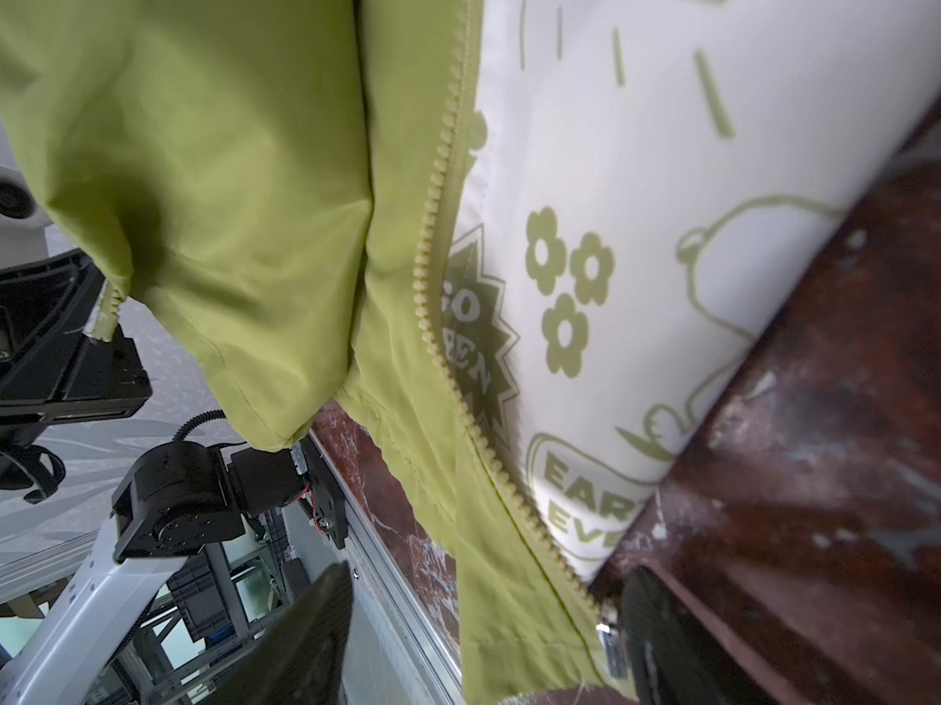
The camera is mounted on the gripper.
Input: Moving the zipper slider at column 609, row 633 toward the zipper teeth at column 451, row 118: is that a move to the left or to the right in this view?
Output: Left.
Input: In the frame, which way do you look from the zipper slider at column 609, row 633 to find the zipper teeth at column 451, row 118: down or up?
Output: Up.
